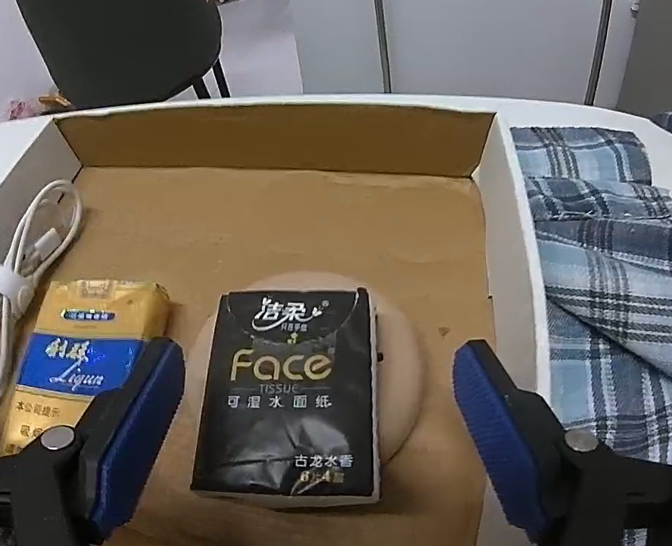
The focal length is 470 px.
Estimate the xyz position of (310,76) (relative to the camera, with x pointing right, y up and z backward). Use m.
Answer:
(-0.074, 0.593, -1.324)

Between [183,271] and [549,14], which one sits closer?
[183,271]

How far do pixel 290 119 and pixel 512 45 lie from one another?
113.9cm

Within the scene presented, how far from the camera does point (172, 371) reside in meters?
0.104

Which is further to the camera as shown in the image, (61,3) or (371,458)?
(61,3)

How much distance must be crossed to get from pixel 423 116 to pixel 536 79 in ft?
3.879

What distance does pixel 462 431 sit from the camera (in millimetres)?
150

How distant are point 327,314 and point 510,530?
0.083 meters

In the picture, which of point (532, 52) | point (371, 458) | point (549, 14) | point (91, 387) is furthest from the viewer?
point (532, 52)

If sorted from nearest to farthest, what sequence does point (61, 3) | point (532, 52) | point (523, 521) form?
point (523, 521) → point (61, 3) → point (532, 52)

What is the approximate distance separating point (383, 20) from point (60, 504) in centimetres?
127.3

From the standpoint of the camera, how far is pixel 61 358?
0.512 ft

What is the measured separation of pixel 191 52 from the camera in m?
0.951

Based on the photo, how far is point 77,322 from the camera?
16.6 cm

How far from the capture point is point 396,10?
1.082m

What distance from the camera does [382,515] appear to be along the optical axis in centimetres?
13.6

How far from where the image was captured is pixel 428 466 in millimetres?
144

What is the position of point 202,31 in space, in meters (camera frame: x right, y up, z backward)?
(-0.310, 0.557, -0.946)

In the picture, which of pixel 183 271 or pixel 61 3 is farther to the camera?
pixel 61 3

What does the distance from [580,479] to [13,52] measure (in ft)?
7.144

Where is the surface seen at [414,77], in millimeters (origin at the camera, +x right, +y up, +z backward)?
(230, 555, -1240)

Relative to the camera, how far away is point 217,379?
0.420 feet

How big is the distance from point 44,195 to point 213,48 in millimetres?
968
